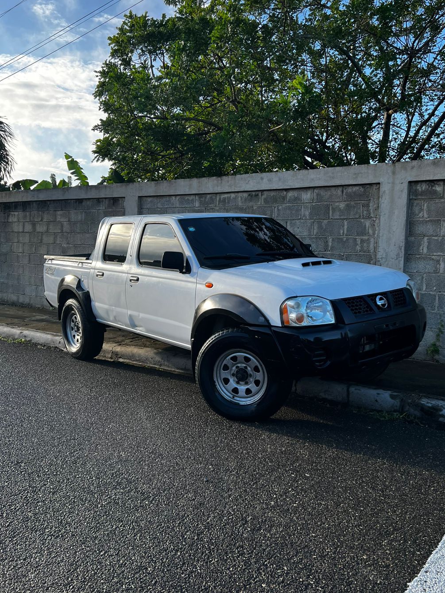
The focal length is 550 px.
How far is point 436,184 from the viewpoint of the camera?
6.65m

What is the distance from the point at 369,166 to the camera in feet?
23.1

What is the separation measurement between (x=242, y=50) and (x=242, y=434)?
43.0ft

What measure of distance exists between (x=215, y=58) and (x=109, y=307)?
47.2ft

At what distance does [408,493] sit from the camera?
340cm

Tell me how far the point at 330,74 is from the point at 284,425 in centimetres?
1322

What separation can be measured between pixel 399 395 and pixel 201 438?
1.84m

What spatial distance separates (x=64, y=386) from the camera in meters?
5.94

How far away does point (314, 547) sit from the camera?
9.27ft

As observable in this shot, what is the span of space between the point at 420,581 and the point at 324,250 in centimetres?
542

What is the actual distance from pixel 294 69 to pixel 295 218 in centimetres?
912

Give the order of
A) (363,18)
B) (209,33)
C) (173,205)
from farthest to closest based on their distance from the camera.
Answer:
1. (209,33)
2. (363,18)
3. (173,205)

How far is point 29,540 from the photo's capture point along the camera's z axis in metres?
2.93

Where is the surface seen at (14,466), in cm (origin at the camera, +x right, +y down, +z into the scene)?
(-142, 116, 385)

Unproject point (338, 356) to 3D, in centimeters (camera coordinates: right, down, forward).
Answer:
(89, 46, 423)

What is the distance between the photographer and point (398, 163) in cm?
683

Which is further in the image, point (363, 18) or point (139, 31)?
point (139, 31)

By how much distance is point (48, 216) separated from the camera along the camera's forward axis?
1158 cm

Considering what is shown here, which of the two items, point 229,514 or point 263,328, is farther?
point 263,328

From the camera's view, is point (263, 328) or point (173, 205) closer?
point (263, 328)

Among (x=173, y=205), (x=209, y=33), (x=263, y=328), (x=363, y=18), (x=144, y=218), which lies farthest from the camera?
(x=209, y=33)

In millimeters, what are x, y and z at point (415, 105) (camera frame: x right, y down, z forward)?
(5186, -5144, 14644)

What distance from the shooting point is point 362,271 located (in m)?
4.89
